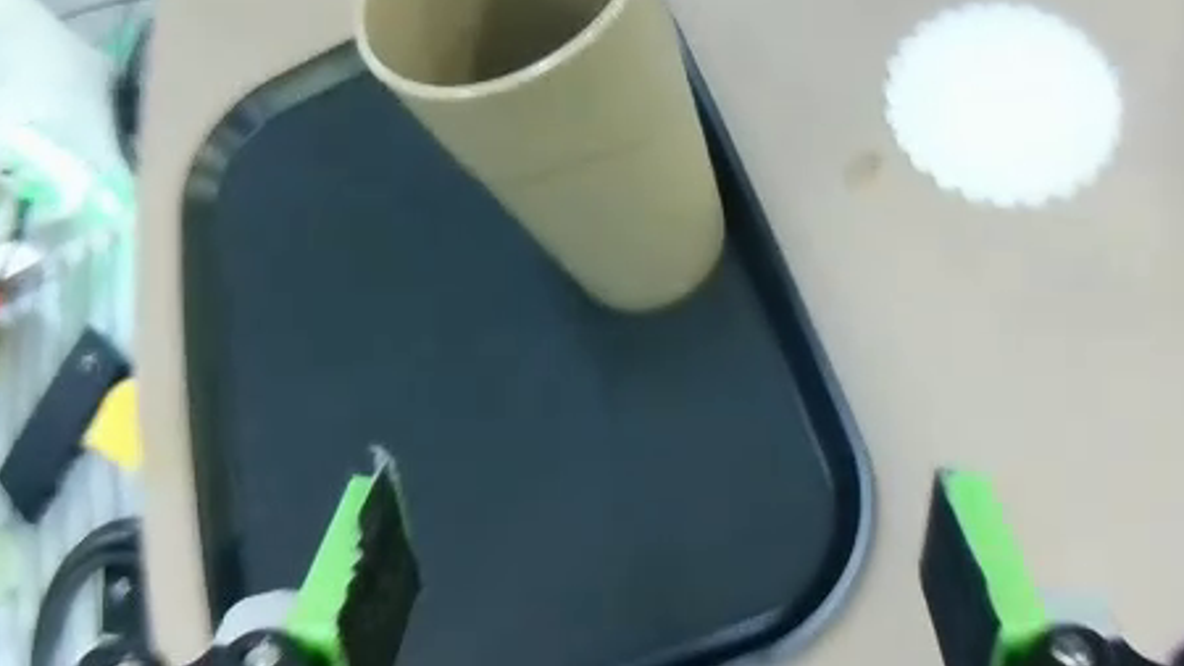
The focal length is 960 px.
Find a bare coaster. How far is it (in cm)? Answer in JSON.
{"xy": [1003, 103], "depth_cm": 37.3}
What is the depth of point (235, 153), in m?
0.47
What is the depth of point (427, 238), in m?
0.41
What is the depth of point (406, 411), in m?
0.37
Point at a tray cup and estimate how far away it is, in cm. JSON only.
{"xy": [553, 77], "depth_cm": 22.8}
